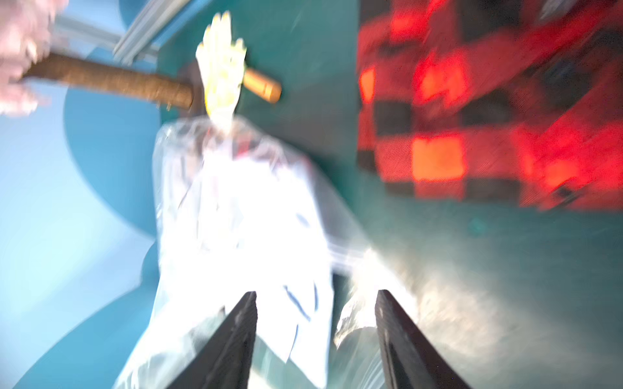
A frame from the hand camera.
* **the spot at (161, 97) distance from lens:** 0.492 m
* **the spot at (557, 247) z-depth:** 0.175 m
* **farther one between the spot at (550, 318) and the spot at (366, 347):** the spot at (366, 347)
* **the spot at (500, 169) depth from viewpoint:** 0.164 m
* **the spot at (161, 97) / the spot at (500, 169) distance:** 0.607 m
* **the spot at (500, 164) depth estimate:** 0.163 m
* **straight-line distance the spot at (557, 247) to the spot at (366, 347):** 0.220 m
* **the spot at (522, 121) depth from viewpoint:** 0.151 m
